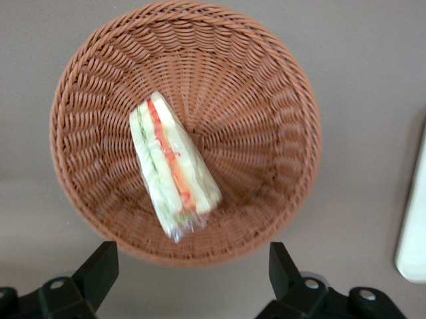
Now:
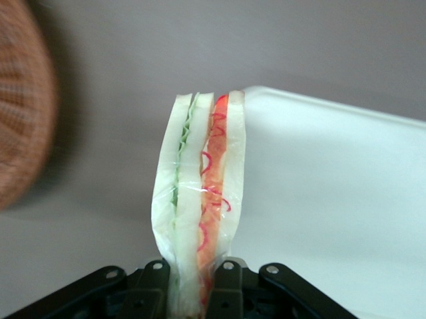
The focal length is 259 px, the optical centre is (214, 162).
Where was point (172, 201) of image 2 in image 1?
moved
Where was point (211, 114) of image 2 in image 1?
moved
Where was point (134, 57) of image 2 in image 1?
[344, 95]
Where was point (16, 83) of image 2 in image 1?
[256, 135]
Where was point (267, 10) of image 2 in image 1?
out of view
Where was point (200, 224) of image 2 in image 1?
moved
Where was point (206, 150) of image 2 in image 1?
moved
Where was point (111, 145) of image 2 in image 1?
[324, 169]
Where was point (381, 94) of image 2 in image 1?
out of view
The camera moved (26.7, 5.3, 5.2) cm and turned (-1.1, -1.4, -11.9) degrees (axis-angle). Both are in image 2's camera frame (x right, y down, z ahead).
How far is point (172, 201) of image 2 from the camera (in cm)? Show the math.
Match in image 1: it moved, so can't triangulate
Depth ≈ 12.5 cm
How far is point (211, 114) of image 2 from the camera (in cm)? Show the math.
Match in image 1: it moved, so can't triangulate
Depth ≈ 16.4 cm
